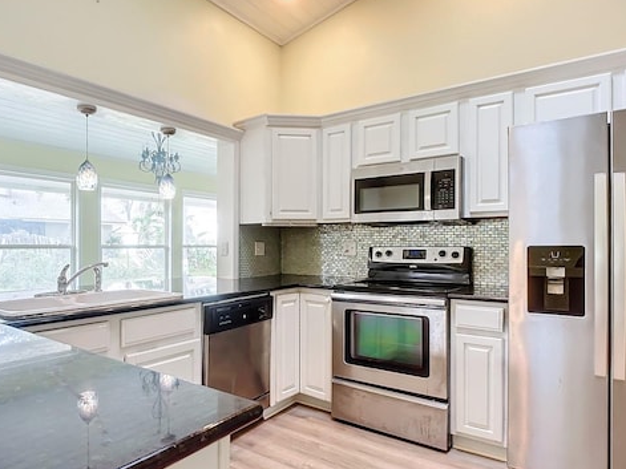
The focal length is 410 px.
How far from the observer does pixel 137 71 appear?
2.66 meters

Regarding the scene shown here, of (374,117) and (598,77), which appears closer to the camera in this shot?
(598,77)

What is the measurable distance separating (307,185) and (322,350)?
126 centimetres

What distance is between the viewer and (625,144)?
1.92 metres

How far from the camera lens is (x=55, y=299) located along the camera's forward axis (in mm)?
2180

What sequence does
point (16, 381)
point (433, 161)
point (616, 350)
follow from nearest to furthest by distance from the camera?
point (16, 381), point (616, 350), point (433, 161)

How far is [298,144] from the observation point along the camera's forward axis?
328cm

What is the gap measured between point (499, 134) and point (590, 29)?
851 millimetres

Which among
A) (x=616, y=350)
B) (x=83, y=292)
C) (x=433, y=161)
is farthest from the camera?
(x=433, y=161)

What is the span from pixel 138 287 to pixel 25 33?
1643 mm

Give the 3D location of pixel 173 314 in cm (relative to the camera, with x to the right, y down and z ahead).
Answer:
(-80, 45, 230)

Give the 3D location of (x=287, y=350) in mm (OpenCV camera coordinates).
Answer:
(-194, 845, 3017)

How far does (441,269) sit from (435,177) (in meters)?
0.66

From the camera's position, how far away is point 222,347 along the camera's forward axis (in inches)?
102

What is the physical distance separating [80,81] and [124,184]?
9.50 ft

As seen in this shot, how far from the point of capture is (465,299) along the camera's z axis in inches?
96.7

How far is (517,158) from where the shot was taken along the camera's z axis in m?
2.17

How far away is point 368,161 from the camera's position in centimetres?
306

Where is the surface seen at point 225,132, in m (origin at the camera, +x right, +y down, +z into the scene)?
(-0.71, -0.82, 3.27)

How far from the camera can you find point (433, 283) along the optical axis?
9.76 ft

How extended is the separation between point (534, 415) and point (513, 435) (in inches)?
6.3

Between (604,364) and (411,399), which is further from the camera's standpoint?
(411,399)

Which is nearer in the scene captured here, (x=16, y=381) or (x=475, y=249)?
(x=16, y=381)
